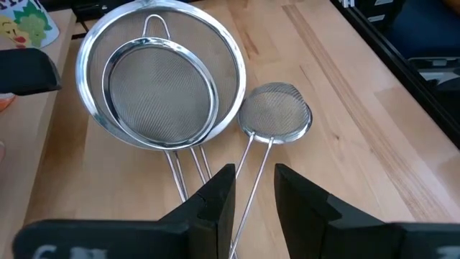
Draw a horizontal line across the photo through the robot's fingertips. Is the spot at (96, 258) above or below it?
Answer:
Below.
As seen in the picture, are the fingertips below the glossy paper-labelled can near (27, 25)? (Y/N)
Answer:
Y.
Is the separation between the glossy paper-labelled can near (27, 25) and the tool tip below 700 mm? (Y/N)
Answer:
Y.
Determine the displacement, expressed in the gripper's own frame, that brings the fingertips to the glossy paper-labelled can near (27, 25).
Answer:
Left: 272 mm, up: 83 mm, forward: 225 mm.
